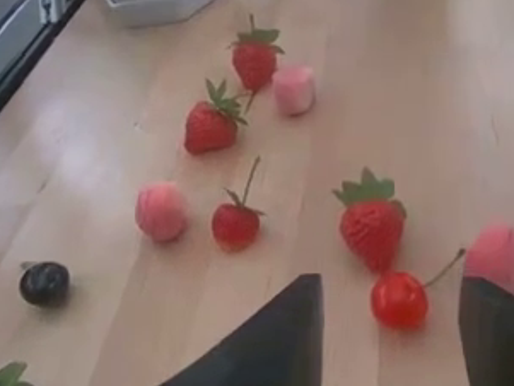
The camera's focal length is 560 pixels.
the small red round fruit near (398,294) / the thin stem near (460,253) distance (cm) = 5
